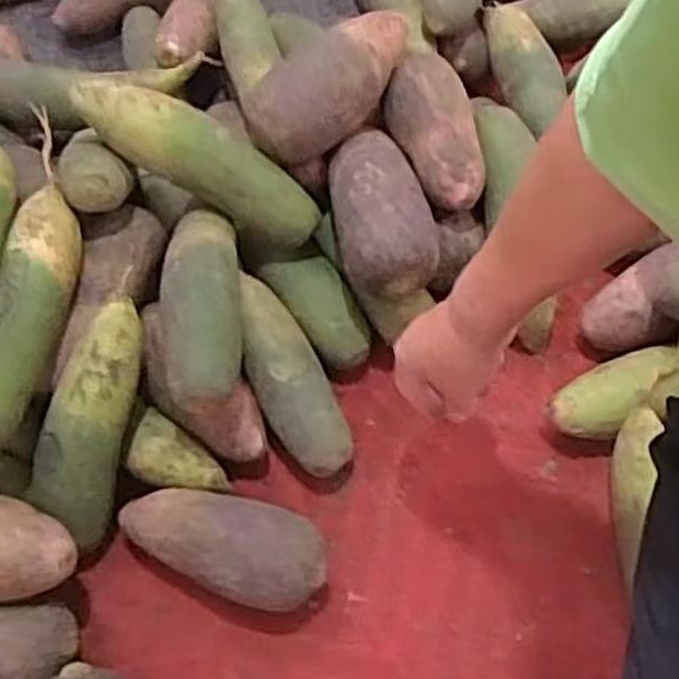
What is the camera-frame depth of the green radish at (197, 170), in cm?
67.3
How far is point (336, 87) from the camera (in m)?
0.662
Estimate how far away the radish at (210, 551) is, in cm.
64.1
